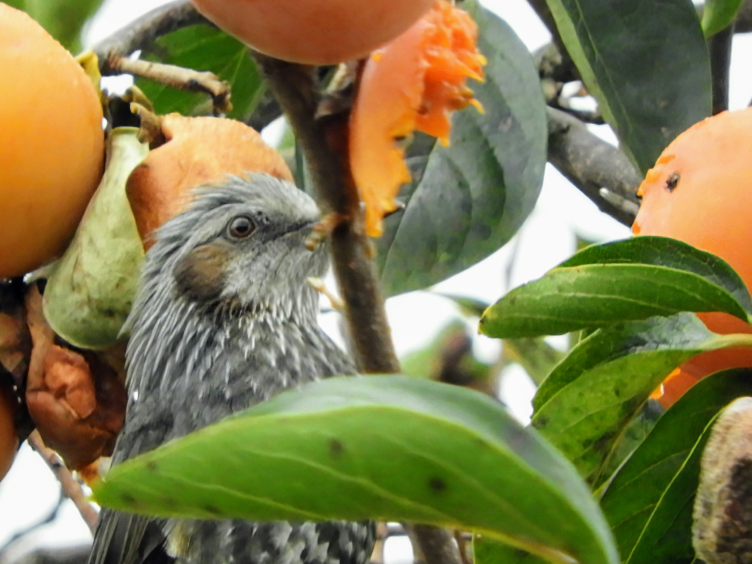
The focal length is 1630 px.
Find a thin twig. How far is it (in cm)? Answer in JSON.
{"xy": [174, 79], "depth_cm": 44.1}
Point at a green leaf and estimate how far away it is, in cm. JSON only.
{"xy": [382, 472], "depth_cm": 29.3}
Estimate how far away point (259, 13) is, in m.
0.323
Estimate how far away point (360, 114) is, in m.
0.339
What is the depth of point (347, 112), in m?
0.339
